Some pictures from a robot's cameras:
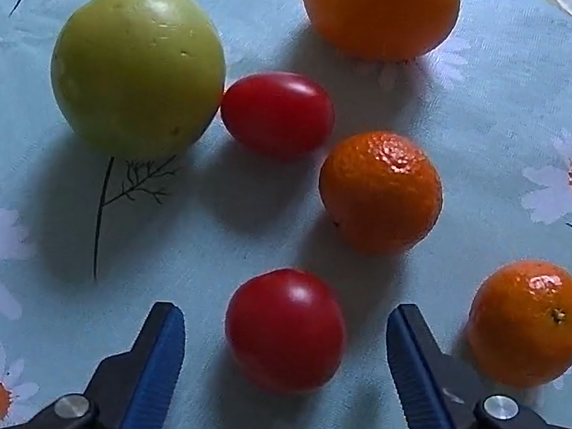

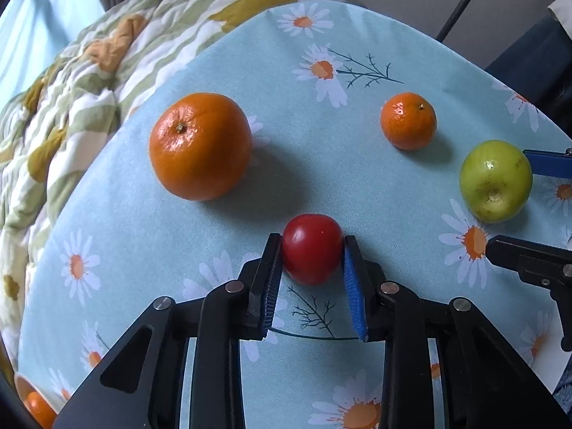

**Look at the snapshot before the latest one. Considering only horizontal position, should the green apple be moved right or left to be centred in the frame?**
right

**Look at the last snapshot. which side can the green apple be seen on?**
right

